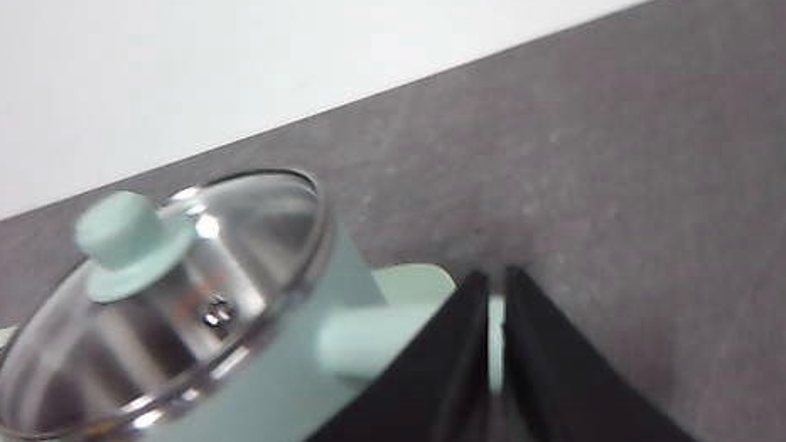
How far must the jaws travel forward to reach the level of the lid? Tell me briefly.
Approximately 162 mm.
Exercise: find the lateral displacement from the fingertips to the lid. Tell me briefly.
128 mm left, more or less.
